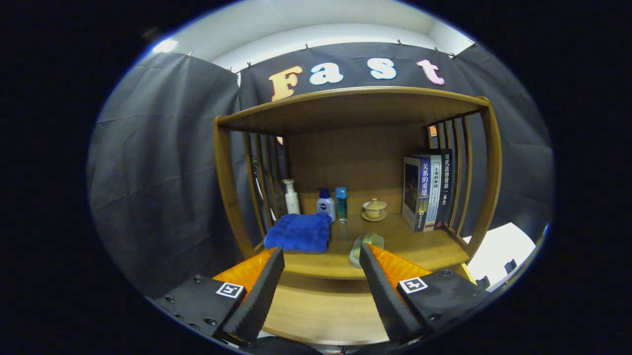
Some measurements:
Question: Is the smooth wooden countertop at pixel [424, 249] farther from the camera than the spot at [303, 178]?
Answer: No.

Question: Depth of the spot at [399, 172] from the viewer? No need to be exact.
Answer: Approx. 55cm.

Question: Let me check the distance from the fluffy blue towel at pixel [298, 232] to the smooth wooden countertop at pixel [424, 249]. No need to be exact.
Answer: Approx. 34cm.

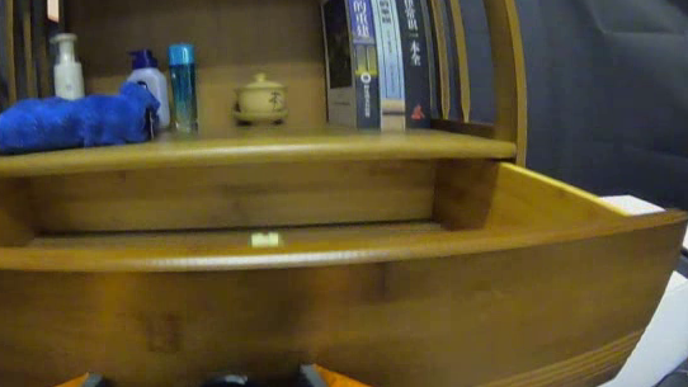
Question: Is the drawer at pixel [238, 320] farther from the camera than the spot at [116, 159]?
Answer: No.

Question: Depth of the spot at [253, 156] from the viewer? No need to be exact.
Answer: Approx. 33cm.

Question: Let me check the distance from the countertop at pixel [288, 150] to the drawer at pixel [238, 320]. No need to be exact.
Answer: Approx. 22cm.

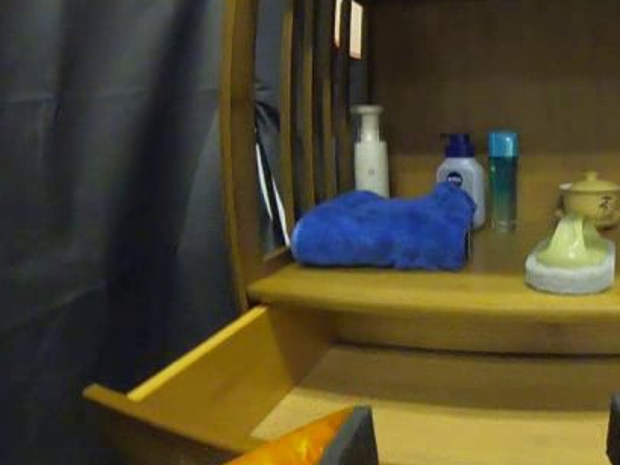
Question: Is the drawer at pixel [537, 429] farther from the camera than the spot at [585, 109]?
Answer: No.

Question: Depth of the countertop at pixel [435, 290] from the viewer? No need to be exact.
Answer: Approx. 42cm.

Question: Let me check the distance from the spot at [385, 150] to the drawer at pixel [537, 429]. No need to be exact.
Answer: Approx. 47cm.

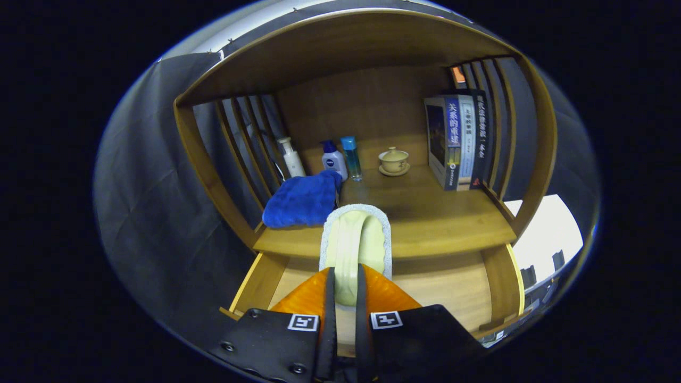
Question: Is the countertop at pixel [441, 223] farther from the camera than the blue cloth at pixel [303, 201]?
Answer: No.

Question: Depth of the spot at [472, 228] from the viewer? No need to be exact.
Answer: Approx. 24cm.

Question: Let me check the distance from the open drawer at pixel [457, 290] to the spot at [326, 199]. No need to be exact.
Answer: Approx. 37cm.

